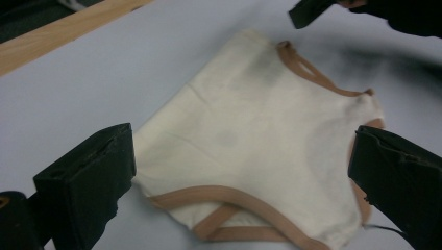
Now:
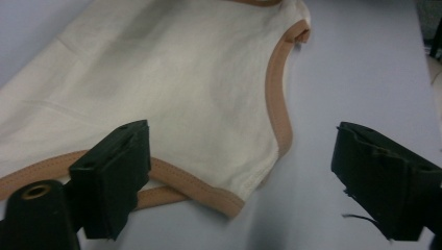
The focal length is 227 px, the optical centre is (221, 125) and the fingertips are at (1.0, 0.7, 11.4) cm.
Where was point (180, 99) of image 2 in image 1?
[285, 161]
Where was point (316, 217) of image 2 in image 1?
out of view
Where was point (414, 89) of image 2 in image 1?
out of view
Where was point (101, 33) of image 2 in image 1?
[222, 90]
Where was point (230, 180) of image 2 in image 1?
[325, 236]
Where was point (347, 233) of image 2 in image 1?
out of view
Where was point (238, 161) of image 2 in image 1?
[329, 221]
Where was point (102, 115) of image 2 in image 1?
[227, 159]
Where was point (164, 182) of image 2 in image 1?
[270, 224]
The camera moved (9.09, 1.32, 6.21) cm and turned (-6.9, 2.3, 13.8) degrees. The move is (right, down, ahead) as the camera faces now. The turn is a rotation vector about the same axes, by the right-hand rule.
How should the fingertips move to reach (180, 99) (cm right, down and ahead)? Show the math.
In image 1: (285, 161)
Lens distortion: small
With the camera's turn undone = (285, 161) rotated by (6.9, -2.3, -13.8) degrees = (278, 119)
Shift in x = 278 - 180 = 98 px
Pixels from centre = 278 - 221 = 57 px
Depth = (focal length * move right - pixels from centre * move ahead) / shift = (227 * 9.09 - 57 * 6.21) / 98 = (2063.43 - 353.97) / 98 = 1709.46 / 98 = 17.4 cm
Right of the camera = (x - centre x) * depth / focal length = (180 - 221) * 17.4 / 227 = -3.1 cm
Down from the camera = (y - centre y) * depth / focal length = (99 - 125) * 17.4 / 227 = -2.0 cm
From the fingertips = (right, down, depth) - fingertips = (-3.1, -2.0, 17.4) - (1.0, 0.7, 11.4) = (-4.1, -2.7, 6.0) cm
Would the fingertips close on that exact spot? no
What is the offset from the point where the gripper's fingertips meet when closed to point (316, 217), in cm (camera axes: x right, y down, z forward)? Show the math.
In image 1: out of view, so can't triangulate
Depth ≈ 13.0 cm
Right of the camera = (x - centre x) * depth / focal length = (316 - 221) * 13.0 / 227 = 5.4 cm
Down from the camera = (y - centre y) * depth / focal length = (217 - 125) * 13.0 / 227 = 5.3 cm
From the fingertips = (right, down, depth) - fingertips = (5.4, 5.3, 13.0) - (1.0, 0.7, 11.4) = (4.4, 4.6, 1.6) cm
Would the fingertips close on that exact spot? no
